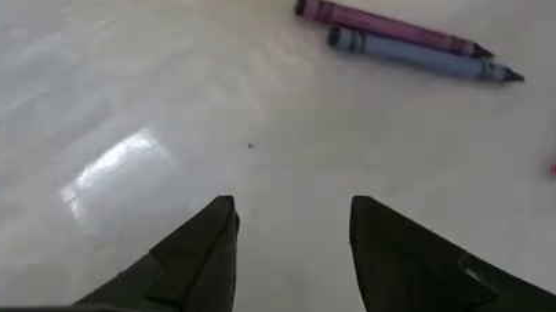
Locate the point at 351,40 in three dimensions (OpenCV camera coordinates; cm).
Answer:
(2.9, -4.6, 18.0)

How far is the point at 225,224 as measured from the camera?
0.090 metres

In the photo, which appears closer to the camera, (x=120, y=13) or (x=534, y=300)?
(x=534, y=300)

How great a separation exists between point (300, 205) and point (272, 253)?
0.020 m

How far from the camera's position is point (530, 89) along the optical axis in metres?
0.210

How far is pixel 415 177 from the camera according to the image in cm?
18.3

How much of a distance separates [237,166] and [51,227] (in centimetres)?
6.5

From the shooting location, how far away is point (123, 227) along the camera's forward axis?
0.481 feet

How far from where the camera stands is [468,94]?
199 mm

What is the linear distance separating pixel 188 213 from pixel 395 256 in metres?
0.090

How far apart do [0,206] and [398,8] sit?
174mm

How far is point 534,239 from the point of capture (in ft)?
0.635

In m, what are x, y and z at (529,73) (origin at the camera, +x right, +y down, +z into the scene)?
(0.116, -0.038, 0.212)

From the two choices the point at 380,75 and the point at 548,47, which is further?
the point at 548,47

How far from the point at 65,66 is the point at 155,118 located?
1.41 inches

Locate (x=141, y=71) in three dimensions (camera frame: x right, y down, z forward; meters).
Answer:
(-0.050, -0.031, 0.159)

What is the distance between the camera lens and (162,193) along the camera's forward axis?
0.501ft

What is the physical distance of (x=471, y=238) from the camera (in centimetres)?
18.5

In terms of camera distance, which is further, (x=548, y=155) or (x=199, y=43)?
(x=548, y=155)

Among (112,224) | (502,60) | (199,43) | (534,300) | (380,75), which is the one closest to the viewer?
(534,300)

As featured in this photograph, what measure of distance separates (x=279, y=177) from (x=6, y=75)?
0.333ft

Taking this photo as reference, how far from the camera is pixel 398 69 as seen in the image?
19.1 centimetres

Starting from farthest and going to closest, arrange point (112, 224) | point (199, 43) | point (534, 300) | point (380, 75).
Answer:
point (380, 75) → point (199, 43) → point (112, 224) → point (534, 300)
